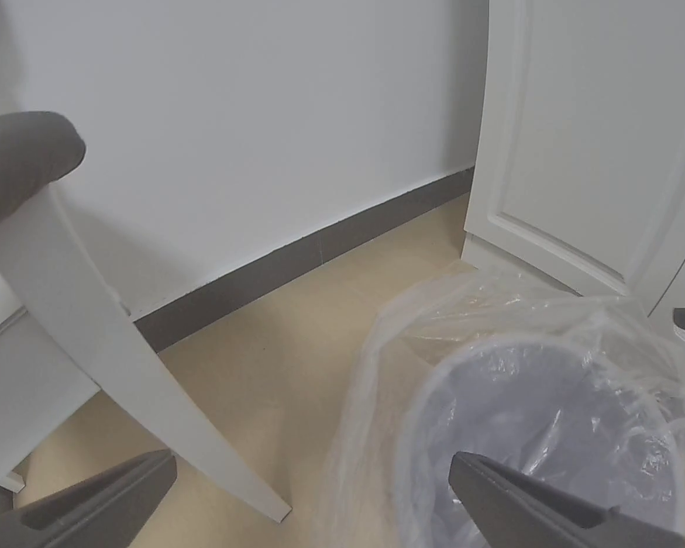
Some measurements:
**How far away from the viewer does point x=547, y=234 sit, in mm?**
508 millimeters

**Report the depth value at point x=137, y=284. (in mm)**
456 millimeters

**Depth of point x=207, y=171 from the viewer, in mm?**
456 millimeters

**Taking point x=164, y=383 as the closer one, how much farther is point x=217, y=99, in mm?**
298 millimeters

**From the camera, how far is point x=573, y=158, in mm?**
413 millimeters

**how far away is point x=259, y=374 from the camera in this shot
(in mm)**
490 millimeters

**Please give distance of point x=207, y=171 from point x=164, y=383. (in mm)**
429 millimeters

